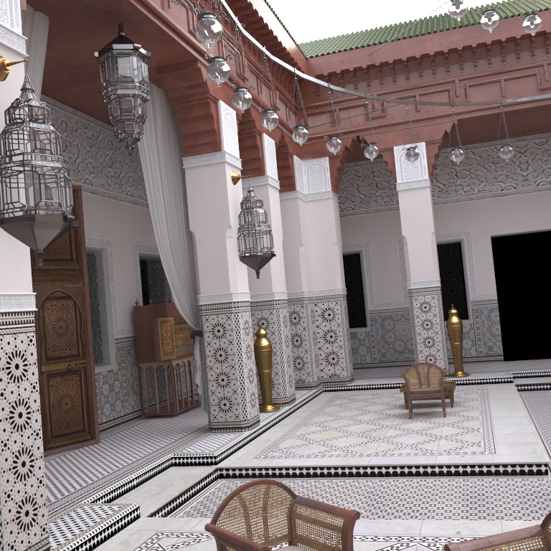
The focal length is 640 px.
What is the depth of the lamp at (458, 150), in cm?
375.2
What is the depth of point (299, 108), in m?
2.952
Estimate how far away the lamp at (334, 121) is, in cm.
324.6
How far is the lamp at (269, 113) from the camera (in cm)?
271.7
